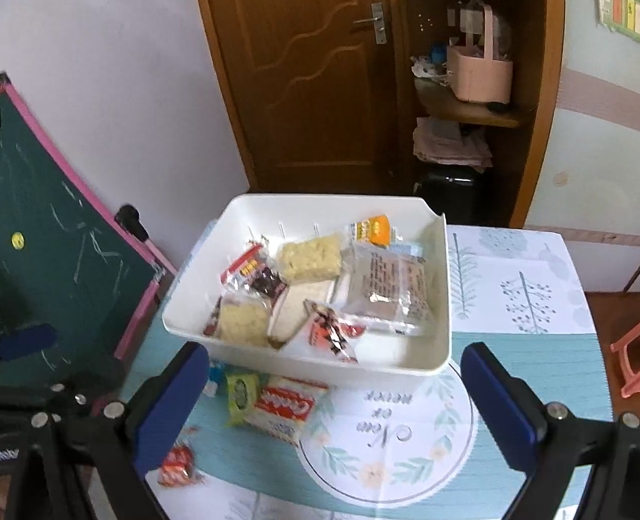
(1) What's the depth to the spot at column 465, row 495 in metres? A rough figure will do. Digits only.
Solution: 0.21
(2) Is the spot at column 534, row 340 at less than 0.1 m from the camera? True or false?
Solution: False
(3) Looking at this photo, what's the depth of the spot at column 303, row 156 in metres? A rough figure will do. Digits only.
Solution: 1.56
